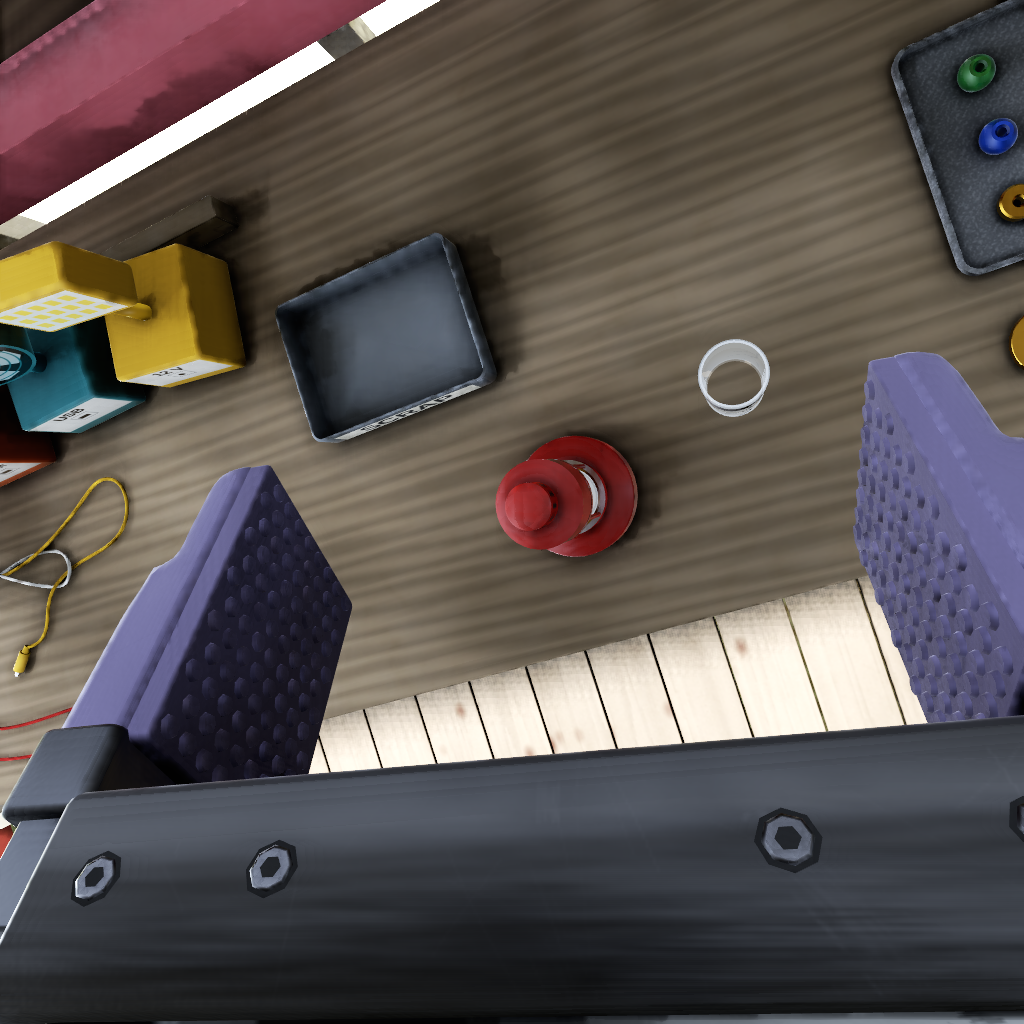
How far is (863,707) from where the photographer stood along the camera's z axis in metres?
1.469

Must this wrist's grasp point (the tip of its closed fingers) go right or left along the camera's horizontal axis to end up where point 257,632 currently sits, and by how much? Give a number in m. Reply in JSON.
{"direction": "left", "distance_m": 0.049}

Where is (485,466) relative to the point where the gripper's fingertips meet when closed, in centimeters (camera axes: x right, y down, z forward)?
(-3.7, -4.5, 64.2)

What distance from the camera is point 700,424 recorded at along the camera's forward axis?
71.0cm

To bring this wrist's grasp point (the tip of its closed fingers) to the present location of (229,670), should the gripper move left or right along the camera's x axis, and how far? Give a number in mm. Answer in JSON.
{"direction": "left", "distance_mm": 50}

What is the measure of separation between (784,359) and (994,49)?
0.954 ft

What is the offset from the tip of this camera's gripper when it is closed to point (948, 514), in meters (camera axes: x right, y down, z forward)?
(0.041, 0.002, -0.044)

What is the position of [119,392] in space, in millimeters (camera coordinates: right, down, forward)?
(-439, -134, 844)

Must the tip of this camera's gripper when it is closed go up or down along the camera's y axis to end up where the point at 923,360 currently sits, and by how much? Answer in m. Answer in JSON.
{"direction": "up", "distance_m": 0.019}

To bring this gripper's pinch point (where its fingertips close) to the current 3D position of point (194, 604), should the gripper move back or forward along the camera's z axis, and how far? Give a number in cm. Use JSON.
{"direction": "back", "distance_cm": 2.5}

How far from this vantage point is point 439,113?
30.01 inches

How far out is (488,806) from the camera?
0.065m

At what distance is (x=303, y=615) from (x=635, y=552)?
2.048ft

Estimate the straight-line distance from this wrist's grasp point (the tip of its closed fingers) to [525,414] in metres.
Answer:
0.634

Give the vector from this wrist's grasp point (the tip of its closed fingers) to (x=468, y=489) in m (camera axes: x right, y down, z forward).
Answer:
(-0.055, -0.021, 0.649)

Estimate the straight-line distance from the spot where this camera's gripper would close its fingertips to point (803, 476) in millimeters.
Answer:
612

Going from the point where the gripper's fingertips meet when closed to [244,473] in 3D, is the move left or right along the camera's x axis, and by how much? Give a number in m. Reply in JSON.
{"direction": "left", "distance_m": 0.054}

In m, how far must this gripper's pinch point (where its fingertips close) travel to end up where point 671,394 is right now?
0.611

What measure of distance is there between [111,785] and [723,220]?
716 mm

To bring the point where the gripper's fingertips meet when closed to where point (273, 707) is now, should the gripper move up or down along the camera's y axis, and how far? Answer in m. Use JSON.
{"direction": "down", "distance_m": 0.032}
